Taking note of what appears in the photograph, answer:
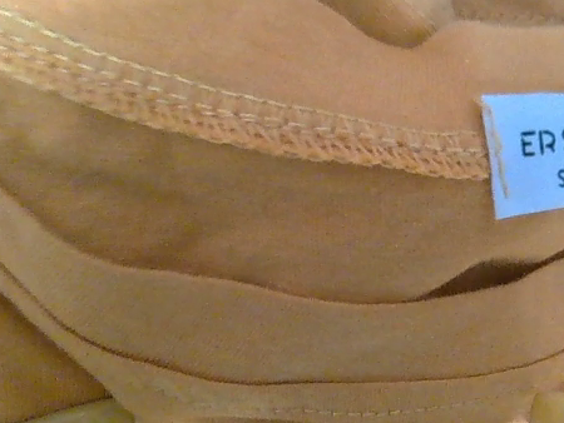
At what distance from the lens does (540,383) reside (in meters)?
0.096

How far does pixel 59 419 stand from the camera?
82mm

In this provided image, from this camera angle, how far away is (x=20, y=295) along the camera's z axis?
0.269ft

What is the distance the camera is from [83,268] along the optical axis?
0.263 ft

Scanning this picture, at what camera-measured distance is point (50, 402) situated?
0.087 meters

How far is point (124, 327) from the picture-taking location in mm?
81

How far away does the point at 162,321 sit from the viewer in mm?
82

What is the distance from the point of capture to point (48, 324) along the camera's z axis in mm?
82
